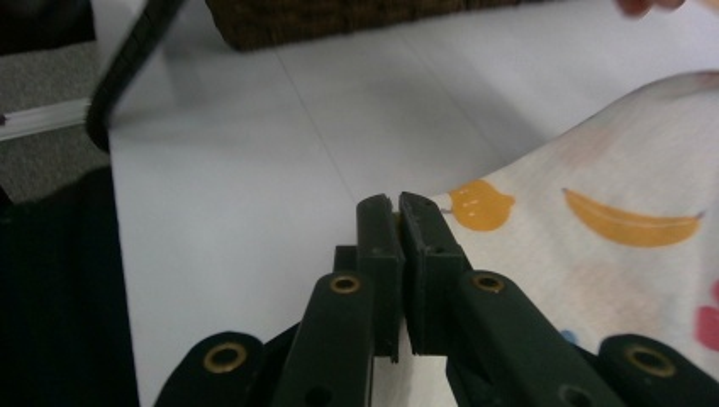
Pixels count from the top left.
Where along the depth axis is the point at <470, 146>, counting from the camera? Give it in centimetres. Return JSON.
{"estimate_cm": 21.7}
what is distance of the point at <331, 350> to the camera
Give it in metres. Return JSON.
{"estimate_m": 0.056}
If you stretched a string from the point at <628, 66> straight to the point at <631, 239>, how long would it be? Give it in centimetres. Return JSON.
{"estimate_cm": 16.8}
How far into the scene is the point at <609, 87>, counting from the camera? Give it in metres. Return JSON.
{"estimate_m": 0.260}
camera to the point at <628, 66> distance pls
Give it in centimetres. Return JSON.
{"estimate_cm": 27.5}
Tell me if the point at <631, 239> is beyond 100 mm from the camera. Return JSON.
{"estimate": true}
